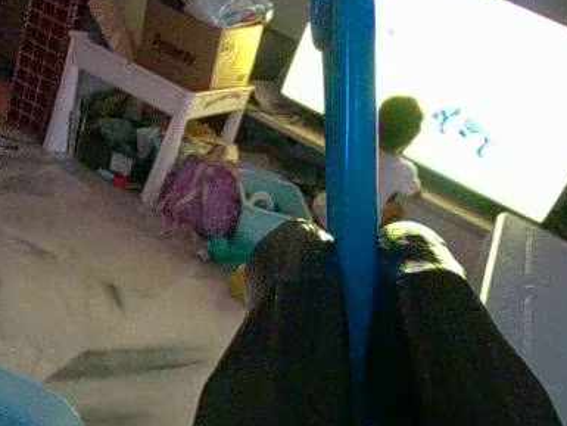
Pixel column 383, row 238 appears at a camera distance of 3.4 inches.
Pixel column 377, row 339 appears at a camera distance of 3.1 inches.
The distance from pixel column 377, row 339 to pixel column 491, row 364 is 0.6 inches.
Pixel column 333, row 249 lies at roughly 3.2 inches from the camera.
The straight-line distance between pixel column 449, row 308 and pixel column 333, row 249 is 0.7 inches.
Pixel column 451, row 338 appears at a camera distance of 2.7 inches.
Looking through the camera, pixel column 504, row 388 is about 2.5 inches away.
